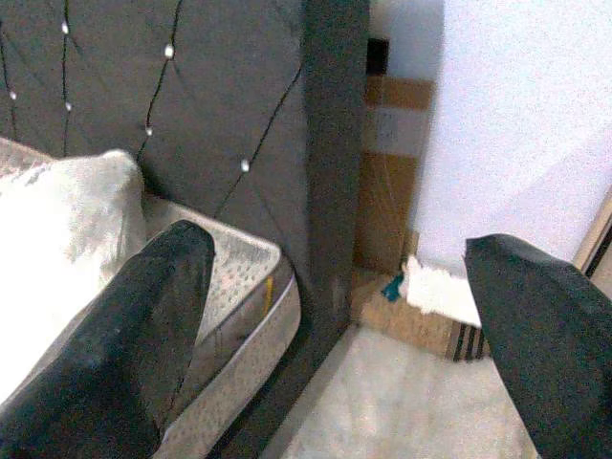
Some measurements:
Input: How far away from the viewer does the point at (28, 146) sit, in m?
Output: roughly 1.089 metres
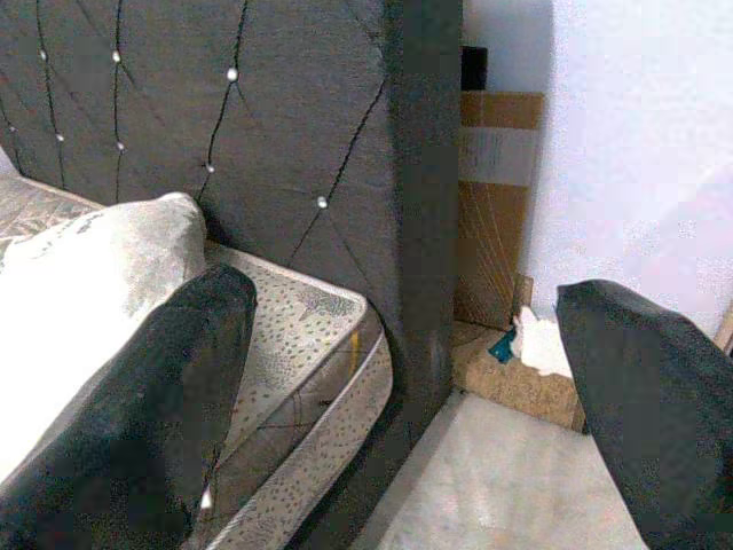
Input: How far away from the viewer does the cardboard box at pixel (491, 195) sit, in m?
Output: roughly 0.925 metres
